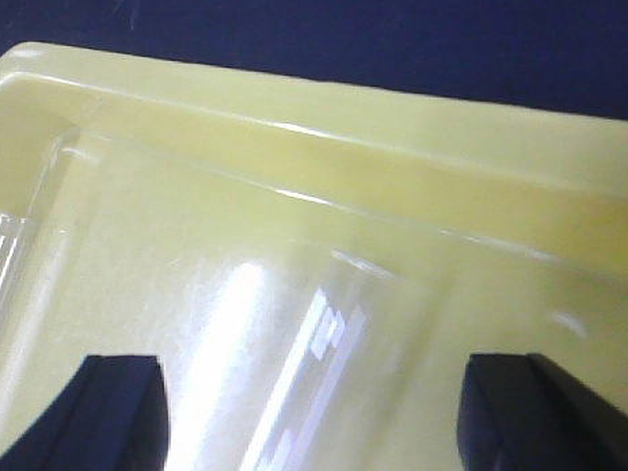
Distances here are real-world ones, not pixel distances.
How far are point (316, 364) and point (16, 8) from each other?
27.3 cm

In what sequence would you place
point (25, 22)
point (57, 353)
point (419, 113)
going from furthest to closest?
point (25, 22)
point (57, 353)
point (419, 113)

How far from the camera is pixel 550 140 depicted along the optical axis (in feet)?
0.411

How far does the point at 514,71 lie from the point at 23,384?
218 mm

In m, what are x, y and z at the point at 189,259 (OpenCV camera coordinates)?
(-0.042, 0.008, 0.227)

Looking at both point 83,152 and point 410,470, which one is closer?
point 410,470

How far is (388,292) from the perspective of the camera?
0.581 feet

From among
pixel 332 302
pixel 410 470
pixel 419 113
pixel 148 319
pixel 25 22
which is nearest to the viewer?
pixel 419 113

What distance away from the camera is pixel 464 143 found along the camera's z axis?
13.7 centimetres

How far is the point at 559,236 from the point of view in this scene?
5.72 inches

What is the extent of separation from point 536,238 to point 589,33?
2.03 inches

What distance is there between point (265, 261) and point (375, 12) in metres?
0.082

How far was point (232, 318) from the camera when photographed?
209mm

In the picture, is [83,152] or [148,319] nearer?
[148,319]

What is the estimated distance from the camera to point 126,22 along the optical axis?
0.928 feet

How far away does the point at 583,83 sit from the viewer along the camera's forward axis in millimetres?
158

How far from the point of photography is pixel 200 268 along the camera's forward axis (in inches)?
8.76

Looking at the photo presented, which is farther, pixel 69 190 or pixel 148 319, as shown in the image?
pixel 69 190

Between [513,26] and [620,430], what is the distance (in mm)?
120

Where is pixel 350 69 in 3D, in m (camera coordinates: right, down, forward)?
(0.011, -0.050, 0.203)

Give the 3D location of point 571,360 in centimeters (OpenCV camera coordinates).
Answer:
(5.6, 2.7, 14.8)

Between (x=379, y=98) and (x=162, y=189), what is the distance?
0.116 meters

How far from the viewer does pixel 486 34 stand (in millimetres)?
177
